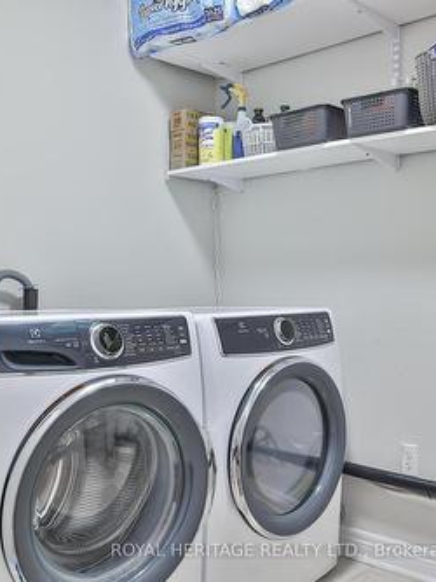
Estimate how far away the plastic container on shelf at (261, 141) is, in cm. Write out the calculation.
Edges: (258, 123), (258, 155)
Physical size ≈ 12.6 cm
Size in the image = 155 − 123 = 32 px
Focal length ≈ 590 px
Depth = focal length × physical size ÷ size in the image = 590 × 12.6 ÷ 32 = 232.3 cm
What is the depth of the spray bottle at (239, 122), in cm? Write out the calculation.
Edges: (230, 82), (241, 158)
Physical size ≈ 31.0 cm
Size in the image = √((241 − 230)² + (158 − 82)²) = 77 px
Depth = focal length × physical size ÷ size in the image = 590 × 31.0 ÷ 77 = 237.5 cm
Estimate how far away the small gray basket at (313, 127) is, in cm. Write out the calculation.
Edges: (273, 133), (345, 119)
Physical size ≈ 26.6 cm
Size in the image = √((345 − 273)² + (133 − 119)²) = 73 px
Depth = focal length × physical size ÷ size in the image = 590 × 26.6 ÷ 73 = 215.0 cm
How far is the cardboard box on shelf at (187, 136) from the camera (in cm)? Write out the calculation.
Edges: (186, 109), (181, 168)
Physical size ≈ 25.0 cm
Size in the image = √((186 − 181)² + (168 − 109)²) = 59 px
Depth = focal length × physical size ÷ size in the image = 590 × 25.0 ÷ 59 = 250.0 cm
